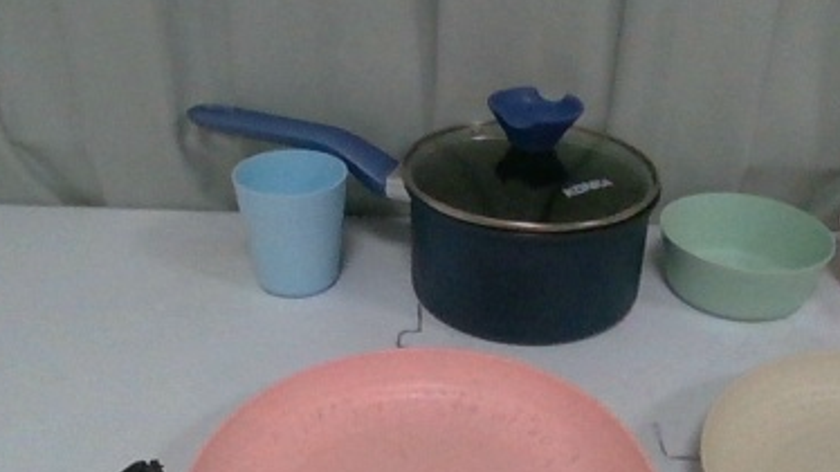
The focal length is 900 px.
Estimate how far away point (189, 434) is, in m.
0.505
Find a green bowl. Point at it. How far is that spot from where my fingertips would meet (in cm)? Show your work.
Where the fingertips would meet: pixel (513, 471), depth ≈ 10.2 cm
Green bowl: pixel (773, 246), depth ≈ 66.1 cm
Ahead = object depth - fingertip depth = 66.1 - 10.2 = 55.9 cm
Right of the fingertips ≈ 24.1 cm
Down from the fingertips ≈ -4.8 cm
Straight-line distance = √(ahead² + right² + down²) = √(55.9² + 24.1² + (-4.8)²) = 61.1 cm
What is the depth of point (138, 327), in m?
0.590
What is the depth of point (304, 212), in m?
0.585
